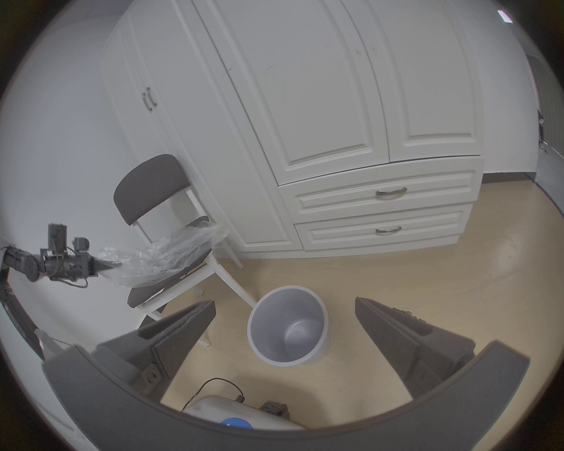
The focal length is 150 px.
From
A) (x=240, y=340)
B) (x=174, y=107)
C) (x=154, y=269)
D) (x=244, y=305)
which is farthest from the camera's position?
(x=244, y=305)

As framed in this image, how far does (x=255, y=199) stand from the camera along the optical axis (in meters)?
0.646

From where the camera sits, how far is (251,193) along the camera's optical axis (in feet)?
2.067

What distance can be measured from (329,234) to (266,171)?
1.238ft

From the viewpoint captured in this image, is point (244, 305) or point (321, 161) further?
point (244, 305)

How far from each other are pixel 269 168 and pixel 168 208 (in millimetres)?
795

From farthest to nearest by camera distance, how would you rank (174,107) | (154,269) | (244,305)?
(244,305) > (174,107) > (154,269)

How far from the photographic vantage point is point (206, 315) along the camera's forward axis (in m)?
0.076

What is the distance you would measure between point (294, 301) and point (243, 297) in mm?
218

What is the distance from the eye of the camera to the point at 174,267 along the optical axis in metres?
0.395

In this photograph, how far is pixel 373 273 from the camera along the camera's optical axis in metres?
0.607

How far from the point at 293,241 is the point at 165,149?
78.6 cm

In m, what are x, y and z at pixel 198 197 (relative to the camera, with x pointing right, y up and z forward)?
(-0.437, 0.149, 0.734)

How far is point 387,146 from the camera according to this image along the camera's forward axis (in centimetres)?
37.6

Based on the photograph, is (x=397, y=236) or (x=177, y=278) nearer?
(x=177, y=278)

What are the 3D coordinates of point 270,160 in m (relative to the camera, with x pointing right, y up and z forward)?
(-0.041, 0.233, 0.513)

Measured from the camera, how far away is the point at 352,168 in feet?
1.479

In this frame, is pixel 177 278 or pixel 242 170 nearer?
pixel 177 278

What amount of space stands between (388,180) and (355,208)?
0.155m

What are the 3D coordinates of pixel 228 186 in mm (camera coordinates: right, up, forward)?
(-234, 172, 639)

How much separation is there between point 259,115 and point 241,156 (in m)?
0.166

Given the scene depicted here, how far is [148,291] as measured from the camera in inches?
14.01

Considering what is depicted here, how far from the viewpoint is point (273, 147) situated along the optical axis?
0.479 meters
